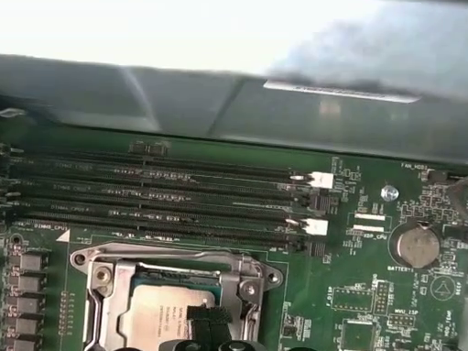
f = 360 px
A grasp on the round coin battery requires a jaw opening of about 2 centimetres.
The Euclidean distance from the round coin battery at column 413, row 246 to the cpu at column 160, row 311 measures 12 centimetres.
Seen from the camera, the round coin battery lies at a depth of 17 centimetres.
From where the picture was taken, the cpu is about 17 centimetres away.
